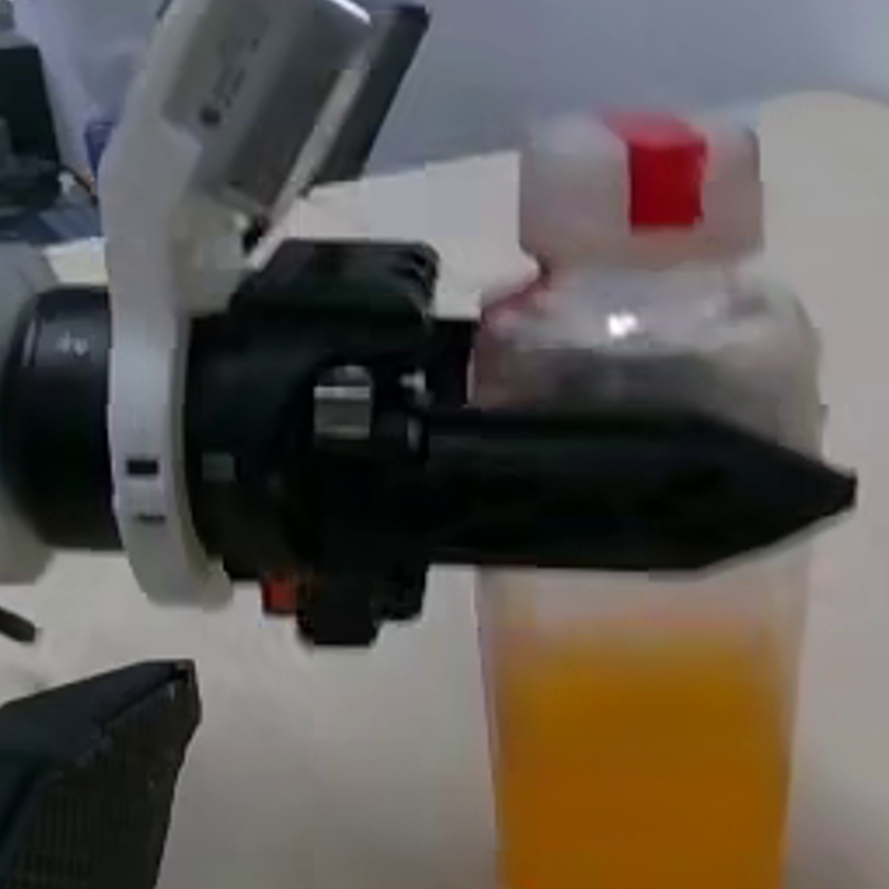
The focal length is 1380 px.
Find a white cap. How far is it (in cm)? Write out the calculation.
Location: (643, 190)
Edges: (641, 113), (641, 266)
Size in pixels = 266 − 113 = 153 px
Real size ≈ 2.5 cm
Depth = focal length × real size / size in pixels = 1380 × 2.5 / 153 = 22.5 cm
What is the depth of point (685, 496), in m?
0.214
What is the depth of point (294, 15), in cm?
19.6
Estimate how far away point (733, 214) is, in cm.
22.9
